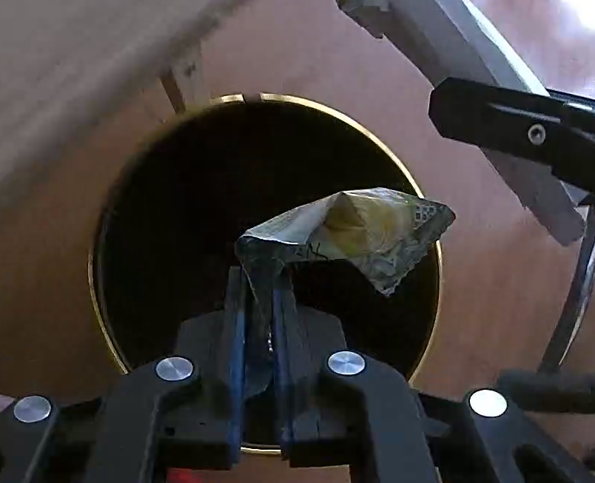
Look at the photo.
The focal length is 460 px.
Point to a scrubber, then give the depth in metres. I can't see the scrubber here.
Do you think the spot at <33, 362> or the crumpled wrapper seen at <351, 238> is closer to the camera? Answer in a sentence. Between the spot at <33, 362> and the crumpled wrapper seen at <351, 238>, the one closer to the camera is the crumpled wrapper seen at <351, 238>.
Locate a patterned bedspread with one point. I can't tell, because I don't see any patterned bedspread.
